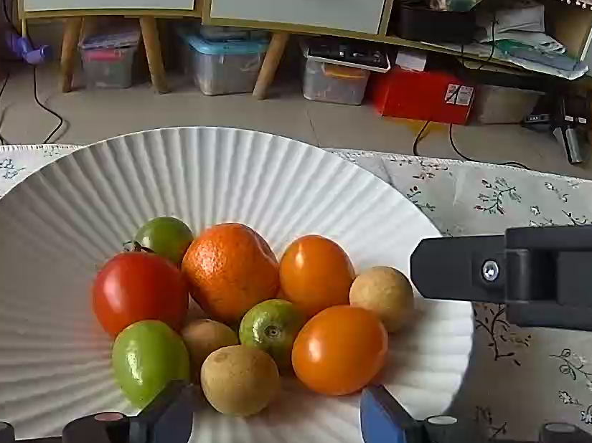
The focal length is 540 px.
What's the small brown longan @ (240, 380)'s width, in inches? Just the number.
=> 1.1
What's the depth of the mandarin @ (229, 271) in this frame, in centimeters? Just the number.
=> 20.7
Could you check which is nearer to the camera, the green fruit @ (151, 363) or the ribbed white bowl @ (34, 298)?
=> green fruit
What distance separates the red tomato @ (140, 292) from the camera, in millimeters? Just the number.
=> 194
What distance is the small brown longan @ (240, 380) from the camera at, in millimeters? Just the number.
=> 172
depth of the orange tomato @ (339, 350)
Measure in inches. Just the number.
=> 6.9
